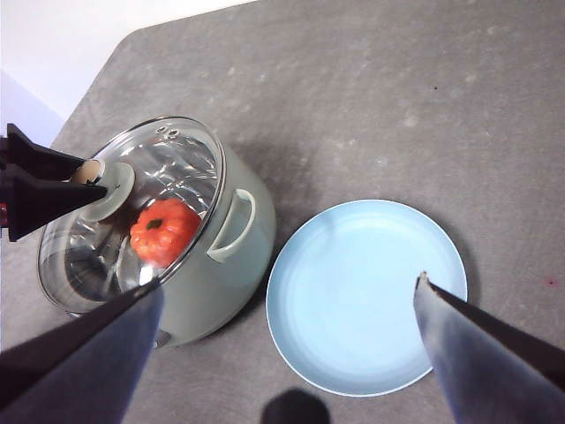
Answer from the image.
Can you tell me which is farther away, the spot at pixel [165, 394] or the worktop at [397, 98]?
I think the worktop at [397, 98].
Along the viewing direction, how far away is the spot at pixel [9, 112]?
Its depth is about 132.9 cm.
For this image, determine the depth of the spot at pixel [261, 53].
It's 70.7 cm away.
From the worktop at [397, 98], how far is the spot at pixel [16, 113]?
Best guess: 135.8 cm.
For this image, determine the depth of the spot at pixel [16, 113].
It's 134.7 cm away.
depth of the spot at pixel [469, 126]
The camera is 45.6 cm from the spot at pixel [469, 126].
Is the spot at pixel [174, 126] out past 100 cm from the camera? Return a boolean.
False
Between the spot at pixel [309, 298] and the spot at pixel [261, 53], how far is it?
Estimated: 47.0 cm.
